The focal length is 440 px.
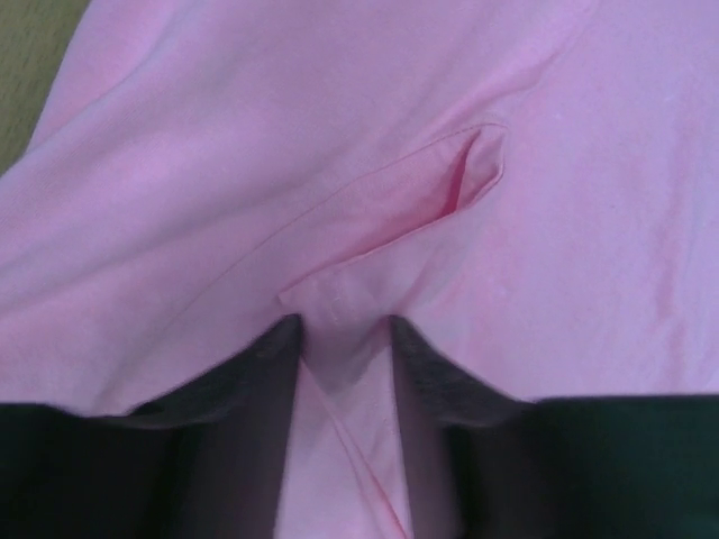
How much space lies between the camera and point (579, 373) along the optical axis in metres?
0.19

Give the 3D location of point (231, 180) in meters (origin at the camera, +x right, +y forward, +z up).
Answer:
(-0.043, 0.146, 0.032)

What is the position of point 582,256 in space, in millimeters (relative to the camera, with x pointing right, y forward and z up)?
(88, 174, 8)

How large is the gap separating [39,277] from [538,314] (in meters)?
0.18

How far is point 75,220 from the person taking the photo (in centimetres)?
14.2

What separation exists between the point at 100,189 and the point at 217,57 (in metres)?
0.06

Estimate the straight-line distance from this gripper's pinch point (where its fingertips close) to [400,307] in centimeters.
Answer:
2.6

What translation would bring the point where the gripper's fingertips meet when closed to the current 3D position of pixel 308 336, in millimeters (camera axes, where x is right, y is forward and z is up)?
(-14, 13, -6)

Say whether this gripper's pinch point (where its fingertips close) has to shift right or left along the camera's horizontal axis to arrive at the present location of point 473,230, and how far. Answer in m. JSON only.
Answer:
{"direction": "right", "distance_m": 0.047}

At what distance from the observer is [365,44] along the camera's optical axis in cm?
13.9

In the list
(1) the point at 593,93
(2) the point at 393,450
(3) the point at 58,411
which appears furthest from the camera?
(2) the point at 393,450

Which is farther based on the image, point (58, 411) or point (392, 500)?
point (392, 500)

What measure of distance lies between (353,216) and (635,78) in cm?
11.3

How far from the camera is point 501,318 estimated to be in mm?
176

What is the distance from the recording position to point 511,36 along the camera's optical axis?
145mm

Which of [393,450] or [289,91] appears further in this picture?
[393,450]

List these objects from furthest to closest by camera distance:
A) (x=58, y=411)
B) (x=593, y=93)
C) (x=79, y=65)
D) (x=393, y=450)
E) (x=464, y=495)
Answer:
(x=393, y=450)
(x=593, y=93)
(x=79, y=65)
(x=464, y=495)
(x=58, y=411)

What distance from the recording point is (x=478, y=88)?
0.15 m

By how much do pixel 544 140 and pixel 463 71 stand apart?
3.9 centimetres

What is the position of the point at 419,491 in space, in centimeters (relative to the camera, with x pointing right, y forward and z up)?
(1.0, 8.0, -4.0)

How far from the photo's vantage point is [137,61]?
13.1cm

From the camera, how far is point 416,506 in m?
0.09

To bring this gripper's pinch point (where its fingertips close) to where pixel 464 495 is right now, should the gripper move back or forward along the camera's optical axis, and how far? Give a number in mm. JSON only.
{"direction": "back", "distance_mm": 92}

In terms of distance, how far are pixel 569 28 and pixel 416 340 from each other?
0.12 metres

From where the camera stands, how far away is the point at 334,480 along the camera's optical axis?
188 mm

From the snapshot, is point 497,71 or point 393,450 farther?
point 393,450
